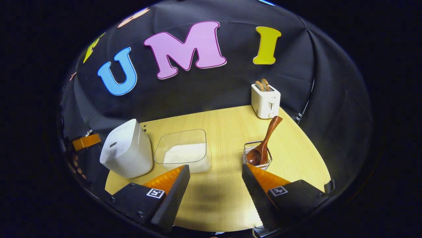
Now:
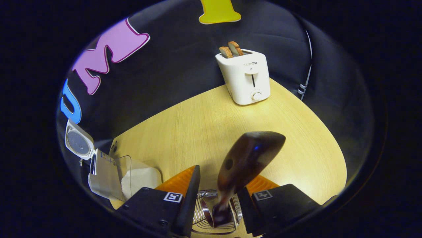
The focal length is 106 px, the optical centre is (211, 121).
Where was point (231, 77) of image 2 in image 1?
[261, 102]
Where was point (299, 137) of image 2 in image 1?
[289, 136]
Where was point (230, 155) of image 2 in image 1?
[271, 120]
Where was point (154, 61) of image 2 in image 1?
[219, 78]
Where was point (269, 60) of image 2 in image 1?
[282, 95]
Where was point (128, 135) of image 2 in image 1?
[163, 122]
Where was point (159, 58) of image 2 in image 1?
[222, 77]
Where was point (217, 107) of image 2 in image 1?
[246, 117]
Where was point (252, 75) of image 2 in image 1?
[271, 103]
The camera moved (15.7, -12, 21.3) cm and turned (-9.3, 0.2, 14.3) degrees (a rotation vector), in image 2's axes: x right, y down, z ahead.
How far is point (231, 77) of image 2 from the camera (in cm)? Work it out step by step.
In image 1: (261, 102)
Lens distortion: too large to triangulate
Depth by eye ≈ 24.6 cm
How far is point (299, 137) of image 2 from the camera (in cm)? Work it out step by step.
In image 1: (289, 136)
Lens distortion: too large to triangulate
Depth by eye ≈ 18.5 cm
